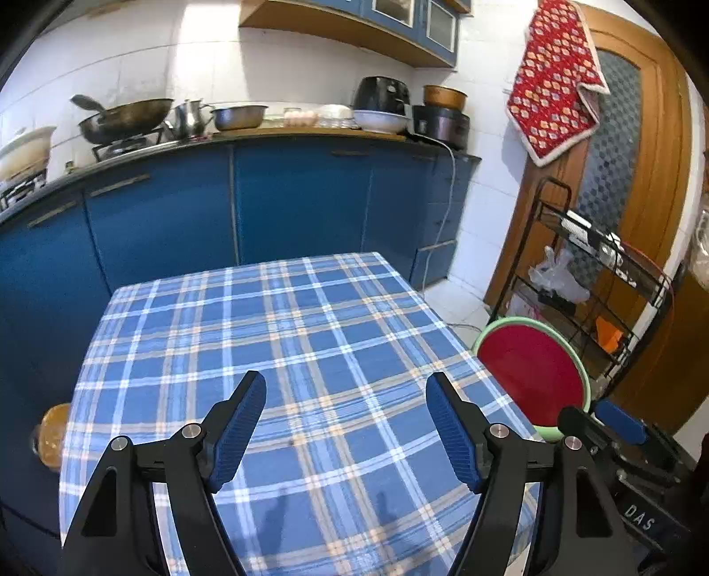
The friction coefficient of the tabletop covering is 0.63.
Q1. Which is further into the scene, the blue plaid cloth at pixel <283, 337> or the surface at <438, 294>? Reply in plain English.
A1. For the blue plaid cloth at pixel <283, 337> versus the surface at <438, 294>, the deeper object is the surface at <438, 294>.

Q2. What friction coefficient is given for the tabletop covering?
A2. It is 0.63.

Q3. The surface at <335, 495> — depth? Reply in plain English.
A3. The surface at <335, 495> appears at a camera distance of 199 mm.

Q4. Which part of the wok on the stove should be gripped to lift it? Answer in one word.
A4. Handle

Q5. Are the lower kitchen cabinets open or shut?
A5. The lower cabinets are shut.

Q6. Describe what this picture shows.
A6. A kitchen with blue cabinets, cookware along the counter, a table covered in checked fabric and a black wire rack by a wooden door, with black gripper fingers in the foreground.

